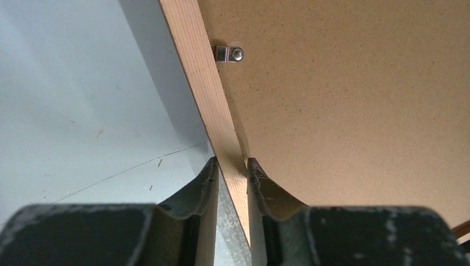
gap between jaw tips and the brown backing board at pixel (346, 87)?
The brown backing board at pixel (346, 87) is 8.9 centimetres away.

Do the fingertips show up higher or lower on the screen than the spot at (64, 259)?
The fingertips are higher in the picture.

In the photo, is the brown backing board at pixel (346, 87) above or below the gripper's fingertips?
The brown backing board at pixel (346, 87) appears above the gripper's fingertips in the photo.

